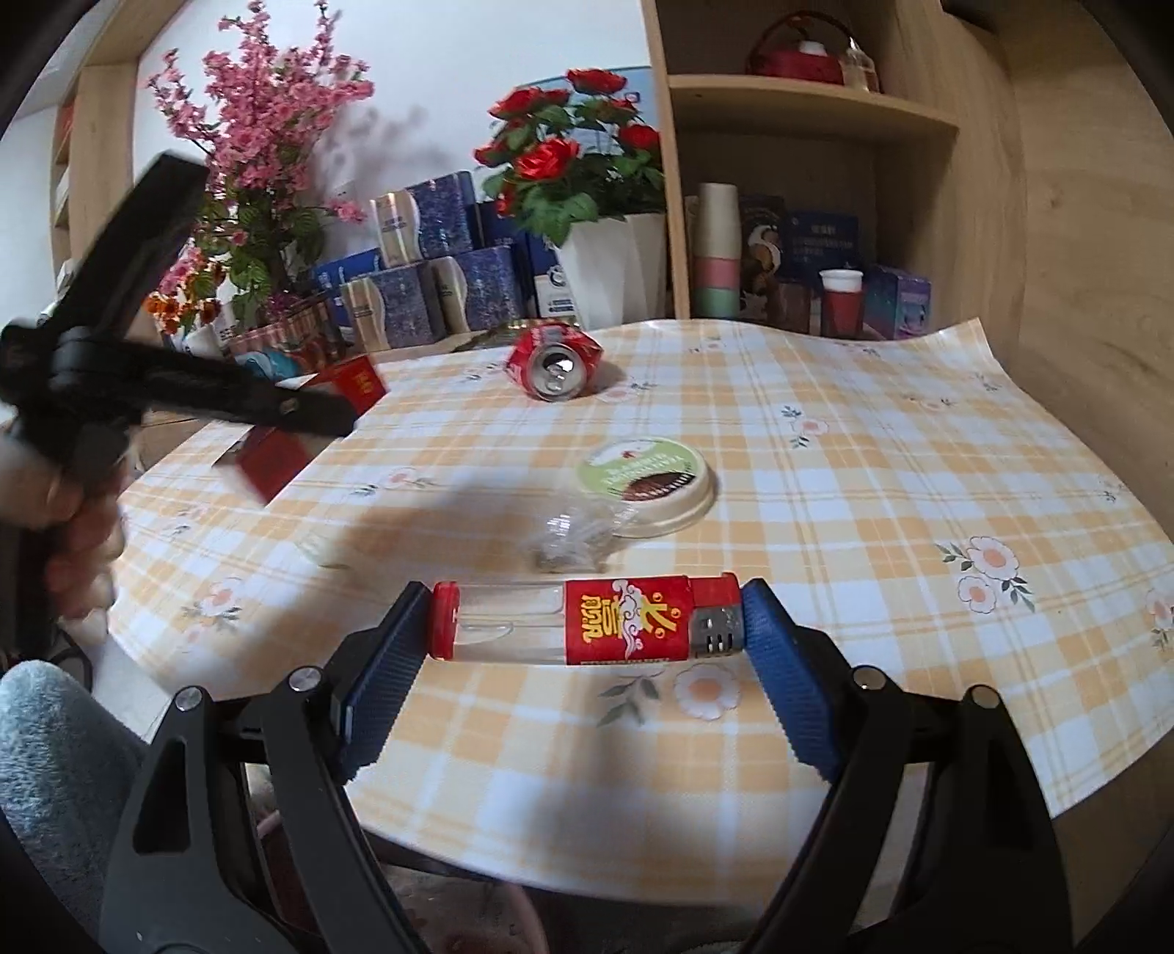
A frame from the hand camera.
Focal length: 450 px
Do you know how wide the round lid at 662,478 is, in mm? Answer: 65 mm or so.
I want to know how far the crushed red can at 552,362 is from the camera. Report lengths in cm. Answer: That's 39.8 cm.
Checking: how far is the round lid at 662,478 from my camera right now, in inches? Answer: Looks like 10.1 in.
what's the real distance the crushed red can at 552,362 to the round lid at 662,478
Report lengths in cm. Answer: Somewhere around 19.0 cm.
